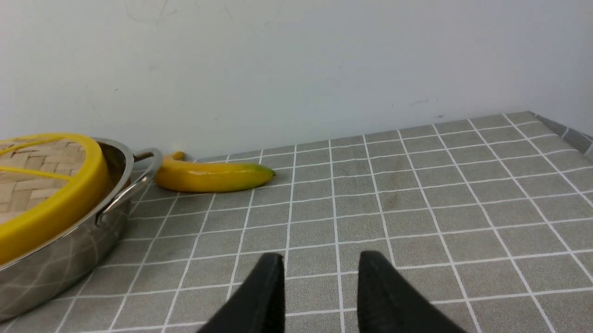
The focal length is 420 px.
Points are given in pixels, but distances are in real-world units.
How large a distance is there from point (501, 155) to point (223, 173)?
12.41 inches

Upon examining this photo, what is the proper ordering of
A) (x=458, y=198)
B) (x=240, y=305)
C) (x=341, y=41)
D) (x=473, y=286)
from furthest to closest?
(x=341, y=41), (x=458, y=198), (x=473, y=286), (x=240, y=305)

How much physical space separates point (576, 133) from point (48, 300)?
629 millimetres

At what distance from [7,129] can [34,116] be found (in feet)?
0.16

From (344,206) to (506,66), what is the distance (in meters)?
0.28

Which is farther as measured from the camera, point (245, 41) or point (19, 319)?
point (245, 41)

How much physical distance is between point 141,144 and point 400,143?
1.177ft

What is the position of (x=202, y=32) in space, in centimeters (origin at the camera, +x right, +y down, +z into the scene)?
(-12.5, -17.2, 51.2)

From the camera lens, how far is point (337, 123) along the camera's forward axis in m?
0.57

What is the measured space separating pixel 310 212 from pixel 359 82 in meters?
0.20

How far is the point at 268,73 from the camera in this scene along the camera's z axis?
0.54 meters

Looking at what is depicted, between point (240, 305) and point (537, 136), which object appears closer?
point (240, 305)

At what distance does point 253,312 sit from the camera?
0.08 m

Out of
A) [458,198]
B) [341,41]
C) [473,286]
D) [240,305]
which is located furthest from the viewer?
[341,41]

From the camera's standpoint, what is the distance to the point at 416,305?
0.09 m

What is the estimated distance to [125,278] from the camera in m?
0.40

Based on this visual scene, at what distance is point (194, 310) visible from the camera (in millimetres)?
346

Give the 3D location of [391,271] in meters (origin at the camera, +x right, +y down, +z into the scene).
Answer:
(0.021, 0.023, 0.101)

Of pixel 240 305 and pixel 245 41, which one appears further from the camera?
pixel 245 41

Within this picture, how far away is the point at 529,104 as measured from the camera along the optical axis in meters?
0.55

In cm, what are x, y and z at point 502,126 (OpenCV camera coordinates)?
(24.6, -6.0, 52.7)

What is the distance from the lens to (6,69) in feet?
1.73

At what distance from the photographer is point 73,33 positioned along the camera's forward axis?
0.51m
